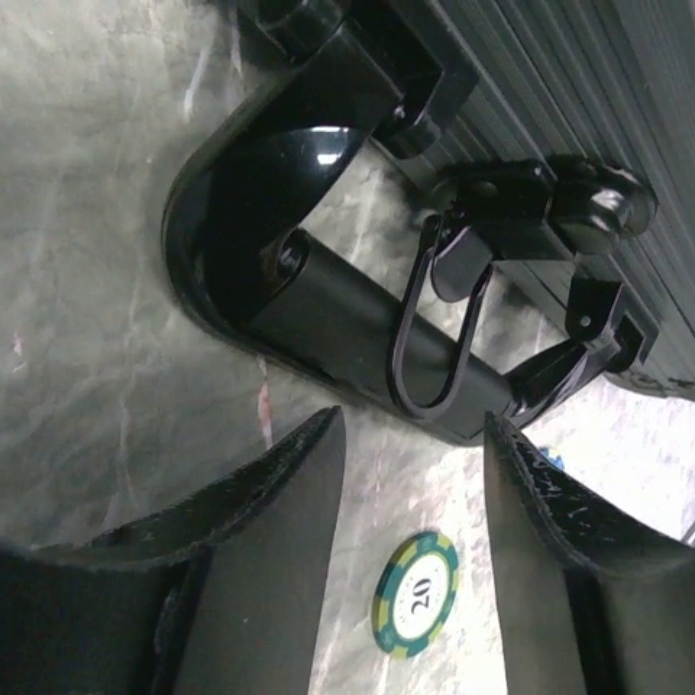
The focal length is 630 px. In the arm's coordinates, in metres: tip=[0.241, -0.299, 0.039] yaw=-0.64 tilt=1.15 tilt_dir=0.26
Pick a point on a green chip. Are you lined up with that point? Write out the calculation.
Green chip: at (419, 582)
Where the gripper would land if lowered straight down: (411, 424)
Offset right in the image ~ 0.035 m
Offset up in the image ~ -0.061 m
Image right, in the arm's axes = (cos(yaw), sin(yaw)) = (cos(-0.64), sin(-0.64)) = (0.802, -0.597)
Image up, in the arm's axes = (-sin(yaw), cos(yaw)) = (0.597, 0.802)
Move = offset right * image right + offset up * image up = 0.035 * (0.802, -0.597) + (-0.061) * (0.597, 0.802) = (-0.008, -0.070) m
New position = tip + move = (0.241, -0.299) + (-0.008, -0.070) = (0.233, -0.369) m
Distance to move = sqrt((-0.008)**2 + (-0.070)**2) = 0.070 m
Lined up (within 0.02 m)? 0.070 >= 0.02, so no
